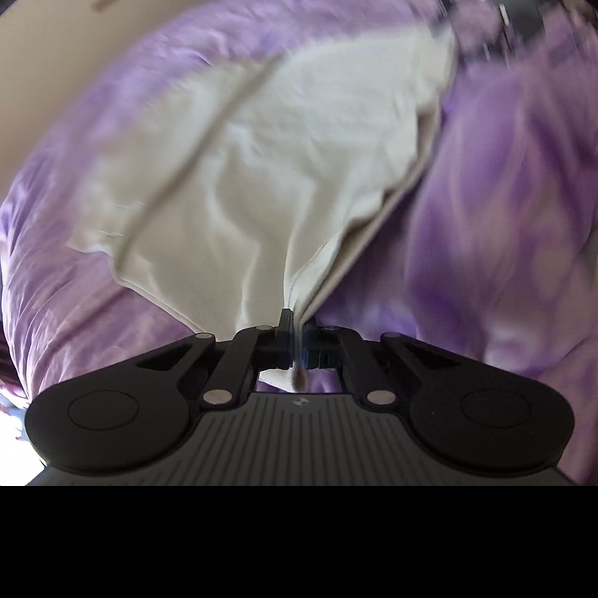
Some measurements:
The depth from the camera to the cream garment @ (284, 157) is 28 centimetres.
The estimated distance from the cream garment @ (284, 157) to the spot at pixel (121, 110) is 58 centimetres.
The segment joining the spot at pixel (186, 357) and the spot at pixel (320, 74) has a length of 41 centimetres.
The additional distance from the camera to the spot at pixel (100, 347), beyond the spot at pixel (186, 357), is 14 centimetres.
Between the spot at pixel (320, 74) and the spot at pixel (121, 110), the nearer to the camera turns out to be the spot at pixel (320, 74).
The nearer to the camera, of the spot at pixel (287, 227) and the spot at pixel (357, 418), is the spot at pixel (357, 418).
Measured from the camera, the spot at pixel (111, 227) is 35 centimetres away.
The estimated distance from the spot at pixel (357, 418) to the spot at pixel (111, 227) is 43 centimetres.
